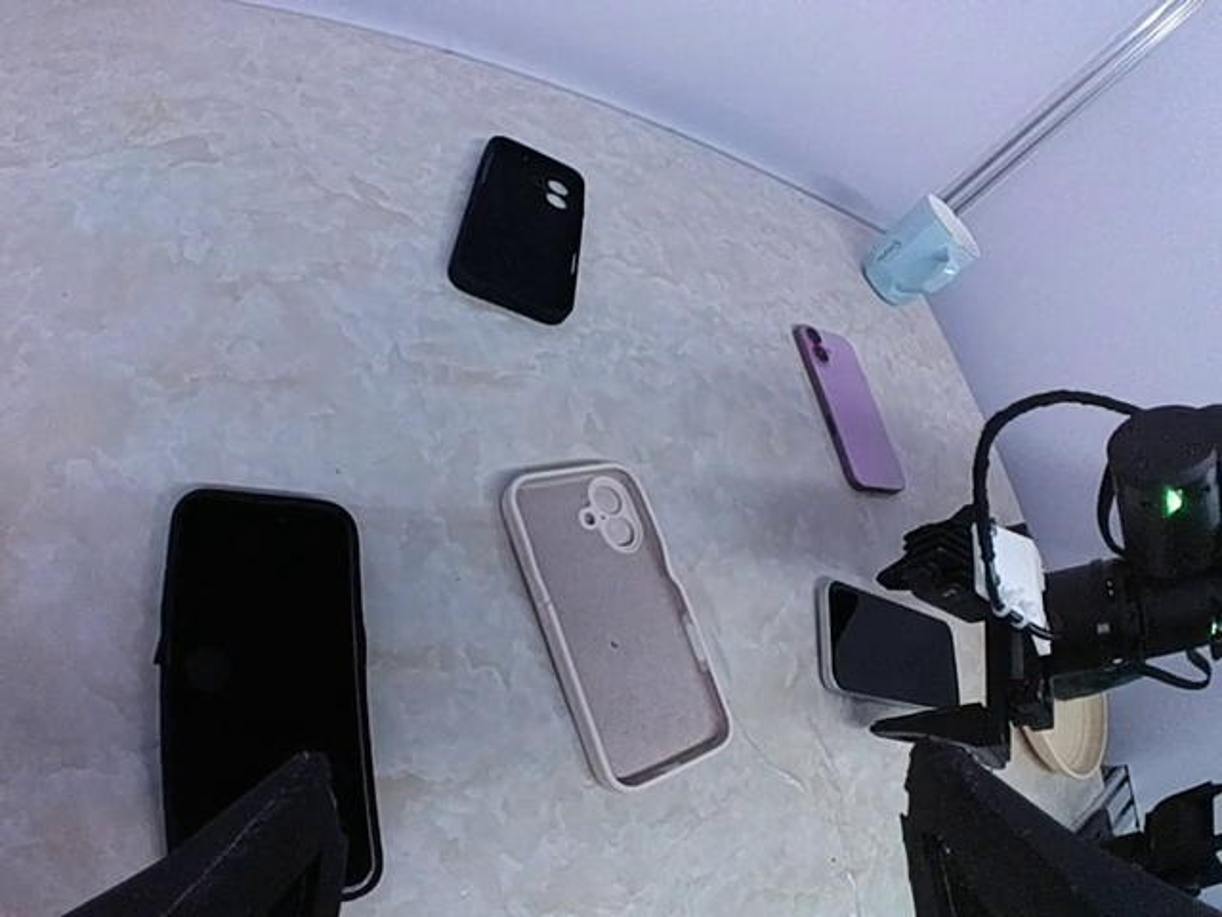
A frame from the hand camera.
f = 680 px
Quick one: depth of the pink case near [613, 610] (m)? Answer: 0.311 meters.
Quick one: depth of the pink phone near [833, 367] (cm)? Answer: 52.3 centimeters.
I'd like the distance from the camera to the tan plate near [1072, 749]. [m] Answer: 0.479 meters.
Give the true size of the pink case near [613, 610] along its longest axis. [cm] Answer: 15.5 centimeters.
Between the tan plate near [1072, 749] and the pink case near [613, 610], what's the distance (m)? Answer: 0.493 meters.
